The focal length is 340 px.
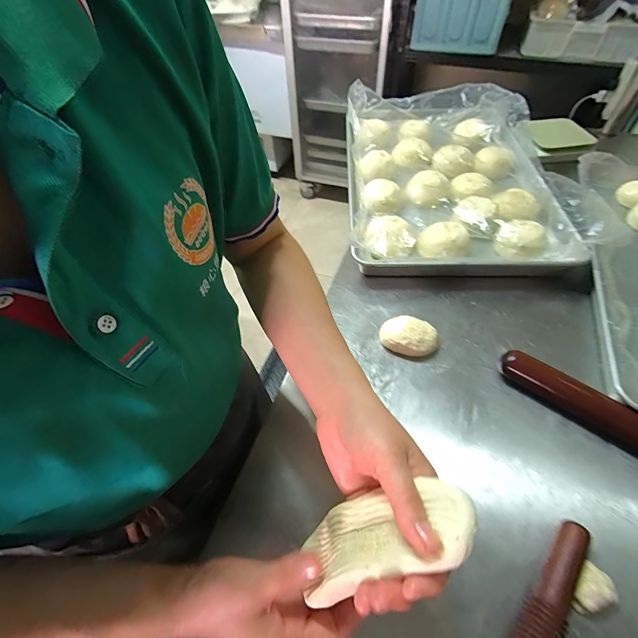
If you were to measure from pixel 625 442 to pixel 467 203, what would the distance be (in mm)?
459

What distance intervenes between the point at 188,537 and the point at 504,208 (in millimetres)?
730

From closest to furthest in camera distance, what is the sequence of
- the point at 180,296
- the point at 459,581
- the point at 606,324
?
the point at 180,296
the point at 459,581
the point at 606,324

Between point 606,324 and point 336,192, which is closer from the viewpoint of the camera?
point 606,324

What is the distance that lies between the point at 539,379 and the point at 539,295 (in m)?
0.194

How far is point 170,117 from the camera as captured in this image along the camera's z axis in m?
0.197

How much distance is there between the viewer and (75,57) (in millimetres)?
148

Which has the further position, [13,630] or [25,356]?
[13,630]

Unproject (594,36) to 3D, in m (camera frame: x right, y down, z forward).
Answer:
(1.044, -1.071, 1.290)

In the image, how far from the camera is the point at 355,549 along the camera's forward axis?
226mm

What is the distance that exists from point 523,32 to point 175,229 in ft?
6.642

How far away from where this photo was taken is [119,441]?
0.212 m

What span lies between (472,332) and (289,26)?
182.2cm

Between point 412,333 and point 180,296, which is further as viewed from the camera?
point 412,333

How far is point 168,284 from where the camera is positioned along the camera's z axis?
0.205 m

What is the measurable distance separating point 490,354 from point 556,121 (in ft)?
2.246

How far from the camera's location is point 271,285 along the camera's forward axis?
348 mm

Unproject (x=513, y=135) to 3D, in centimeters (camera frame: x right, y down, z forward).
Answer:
(47.8, -45.2, 83.6)

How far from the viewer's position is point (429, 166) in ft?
2.553

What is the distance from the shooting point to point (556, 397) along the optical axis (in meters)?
0.446

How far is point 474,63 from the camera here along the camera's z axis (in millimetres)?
1564

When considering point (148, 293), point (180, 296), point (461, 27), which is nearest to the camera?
point (148, 293)

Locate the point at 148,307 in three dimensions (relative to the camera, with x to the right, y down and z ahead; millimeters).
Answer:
(-98, -6, 197)
